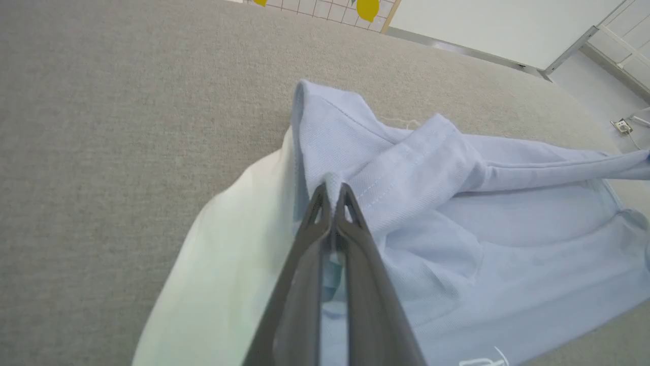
> What's the distance between the spot at (563, 262) and the spot at (257, 17)?
Options: 79.1 centimetres | 39.7 centimetres
39.7 centimetres
> What's the distance between the spot at (430, 277) and the spot at (392, 30)?
Options: 116.3 centimetres | 168.1 centimetres
116.3 centimetres
> What's the distance between the spot at (288, 192) and the spot at (166, 41)?
Options: 27.3 centimetres | 41.1 centimetres | 61.9 centimetres | 18.2 centimetres
18.2 centimetres
> Need depth of the spot at (392, 30) from the camera.
Options: 66.7 centimetres | 26.4 centimetres | 105.9 centimetres | 42.0 centimetres
105.9 centimetres
